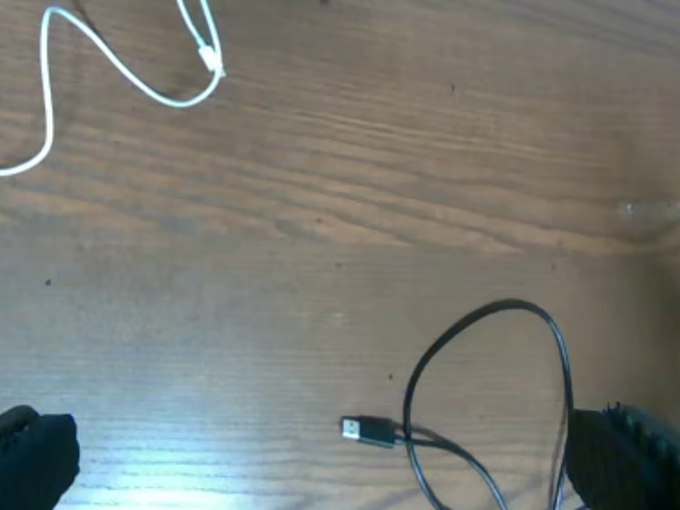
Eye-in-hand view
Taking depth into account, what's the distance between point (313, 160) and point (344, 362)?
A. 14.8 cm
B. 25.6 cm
A

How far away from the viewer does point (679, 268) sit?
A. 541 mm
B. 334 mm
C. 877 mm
A

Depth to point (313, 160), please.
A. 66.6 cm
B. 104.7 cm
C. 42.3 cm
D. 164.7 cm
C

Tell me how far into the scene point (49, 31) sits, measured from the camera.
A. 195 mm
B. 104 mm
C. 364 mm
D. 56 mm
C

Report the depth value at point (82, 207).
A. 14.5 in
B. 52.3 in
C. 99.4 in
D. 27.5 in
A

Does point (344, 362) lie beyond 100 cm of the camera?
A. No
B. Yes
A

